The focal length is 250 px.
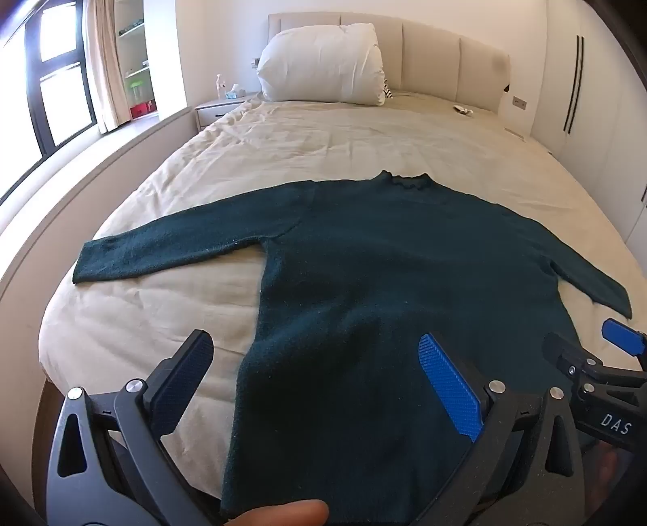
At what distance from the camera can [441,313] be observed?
10.32 inches

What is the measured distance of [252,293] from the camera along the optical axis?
0.297 meters

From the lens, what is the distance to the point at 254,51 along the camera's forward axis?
4.774ft

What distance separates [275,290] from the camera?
0.293 metres

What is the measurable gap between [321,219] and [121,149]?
1.520 metres

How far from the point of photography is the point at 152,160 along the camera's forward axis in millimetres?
1346

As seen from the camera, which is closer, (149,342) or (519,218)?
(149,342)

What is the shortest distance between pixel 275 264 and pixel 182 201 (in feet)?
0.959

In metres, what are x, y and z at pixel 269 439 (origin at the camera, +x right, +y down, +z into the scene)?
(-0.040, 0.151, 0.168)

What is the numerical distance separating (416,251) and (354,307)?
13.1cm

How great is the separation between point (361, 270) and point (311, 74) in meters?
1.195

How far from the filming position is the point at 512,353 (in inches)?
8.45

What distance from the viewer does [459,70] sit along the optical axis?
133.0 cm

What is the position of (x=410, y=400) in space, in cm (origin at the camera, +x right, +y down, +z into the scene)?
(8.7, 13.2, 19.7)

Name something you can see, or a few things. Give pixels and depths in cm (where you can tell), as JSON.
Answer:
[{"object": "nightstand", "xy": [220, 107], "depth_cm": 156.7}, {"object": "beige bedsheet", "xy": [282, 146]}, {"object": "white pillow", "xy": [323, 65], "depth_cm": 98.6}, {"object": "dark green long-sleeved sweater", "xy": [384, 263], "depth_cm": 31.6}]

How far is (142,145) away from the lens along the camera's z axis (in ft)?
3.954

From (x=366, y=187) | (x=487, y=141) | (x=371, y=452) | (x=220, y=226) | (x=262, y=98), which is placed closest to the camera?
(x=371, y=452)
